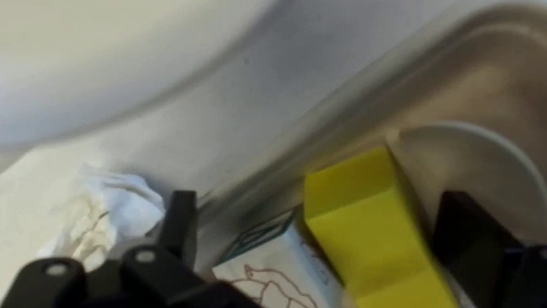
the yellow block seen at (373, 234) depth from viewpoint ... 0.156 meters
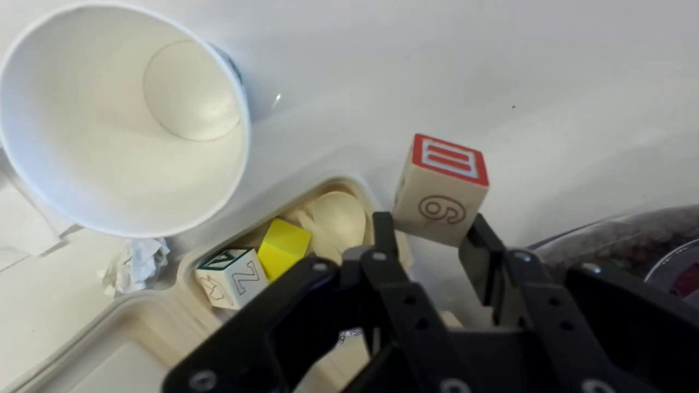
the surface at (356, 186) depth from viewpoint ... 0.287 meters
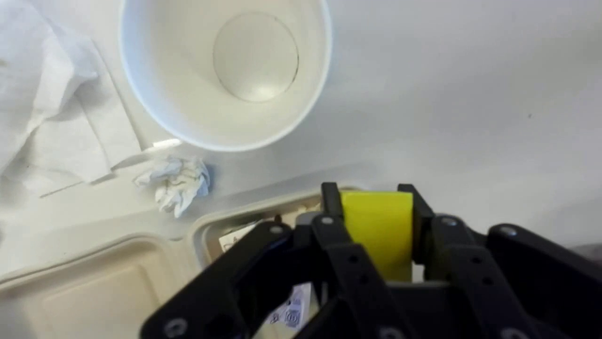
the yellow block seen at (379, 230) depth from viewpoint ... 0.140 meters
